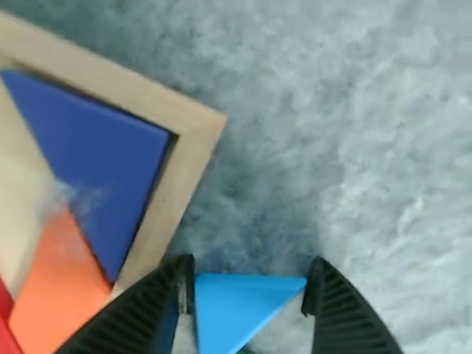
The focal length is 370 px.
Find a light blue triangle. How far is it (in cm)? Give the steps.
Pixel: (236, 305)
Edge pixels: (201, 274), (257, 333)
Size in pixels = sqrt((257 - 201)^2 + (333 - 274)^2) = 81 px
Actual size ≈ 2.4 cm
Distance from the camera = focal length * actual size / size in pixels = 370 * 2.4 / 81 = 11.0 cm
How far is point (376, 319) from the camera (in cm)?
9.2
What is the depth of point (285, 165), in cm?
11.1
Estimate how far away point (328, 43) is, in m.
0.10
